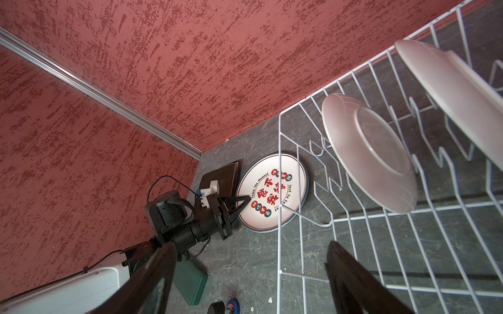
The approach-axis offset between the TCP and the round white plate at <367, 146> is 0.13 metres.
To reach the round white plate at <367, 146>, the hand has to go right.
